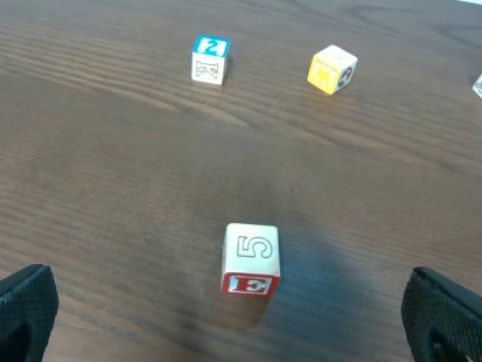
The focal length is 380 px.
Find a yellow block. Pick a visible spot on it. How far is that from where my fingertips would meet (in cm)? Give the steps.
Where the fingertips would meet: pixel (222, 286), depth ≈ 9.5 cm
Yellow block: pixel (323, 75), depth ≈ 35.0 cm
Ahead = object depth - fingertip depth = 35.0 - 9.5 = 25.5 cm
Right of the fingertips ≈ 9.1 cm
Down from the fingertips ≈ -10.5 cm
Total distance = sqrt(ahead^2 + right^2 + down^2) = sqrt(25.5^2 + 9.1^2 + (-10.5)^2) = 29.0 cm
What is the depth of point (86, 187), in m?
0.26
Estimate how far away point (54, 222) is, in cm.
24.1
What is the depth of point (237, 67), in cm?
37.2
